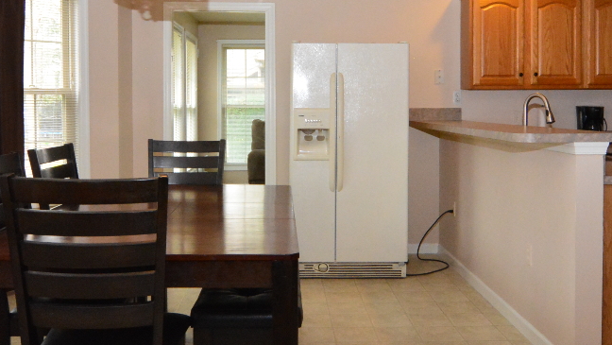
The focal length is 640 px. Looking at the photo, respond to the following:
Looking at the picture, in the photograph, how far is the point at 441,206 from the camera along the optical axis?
5148mm

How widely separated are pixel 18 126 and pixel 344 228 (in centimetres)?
220

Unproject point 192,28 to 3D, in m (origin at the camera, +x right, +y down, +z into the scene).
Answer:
(-1.43, -1.80, 7.94)

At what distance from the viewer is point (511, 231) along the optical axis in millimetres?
3546

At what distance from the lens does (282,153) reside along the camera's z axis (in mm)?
5075

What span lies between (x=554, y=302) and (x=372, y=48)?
6.90ft

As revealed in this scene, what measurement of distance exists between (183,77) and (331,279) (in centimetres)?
362

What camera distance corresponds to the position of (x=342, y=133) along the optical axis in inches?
174

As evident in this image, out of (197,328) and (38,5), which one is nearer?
(197,328)

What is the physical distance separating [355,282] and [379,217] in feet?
1.51

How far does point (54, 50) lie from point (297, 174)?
72.2 inches

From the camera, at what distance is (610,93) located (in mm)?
5122

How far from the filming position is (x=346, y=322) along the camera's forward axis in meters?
3.58

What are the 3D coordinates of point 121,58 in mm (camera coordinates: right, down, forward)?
(-1365, -849, 4708)

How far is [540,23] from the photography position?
4.70 meters

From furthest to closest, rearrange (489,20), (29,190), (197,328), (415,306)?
(489,20)
(415,306)
(197,328)
(29,190)

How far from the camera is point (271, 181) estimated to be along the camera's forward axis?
499 cm

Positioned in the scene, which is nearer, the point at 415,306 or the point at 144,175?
the point at 415,306

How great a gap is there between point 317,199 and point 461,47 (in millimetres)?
1730

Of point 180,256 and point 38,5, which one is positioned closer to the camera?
point 180,256

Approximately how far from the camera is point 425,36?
503cm

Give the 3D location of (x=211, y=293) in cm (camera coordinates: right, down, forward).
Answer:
(-35, 45, 246)

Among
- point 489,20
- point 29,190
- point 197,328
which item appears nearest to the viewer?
point 29,190
